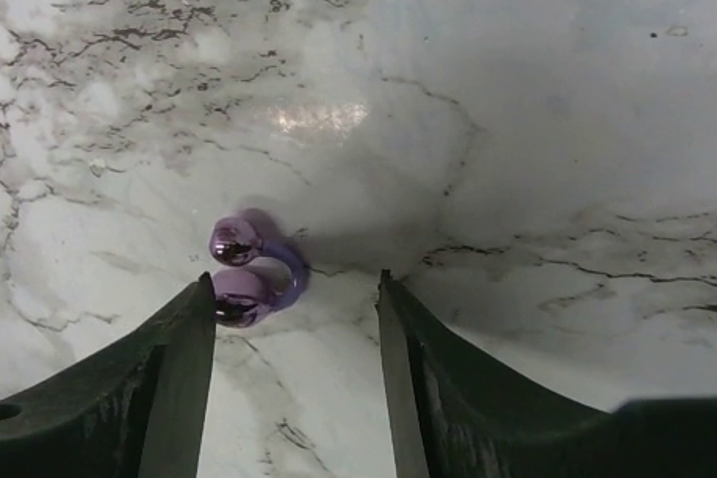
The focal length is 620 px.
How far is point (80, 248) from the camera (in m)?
0.200
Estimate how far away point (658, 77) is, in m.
0.104
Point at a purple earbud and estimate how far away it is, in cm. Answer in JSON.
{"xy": [246, 293], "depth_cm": 15.3}
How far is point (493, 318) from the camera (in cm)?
14.2
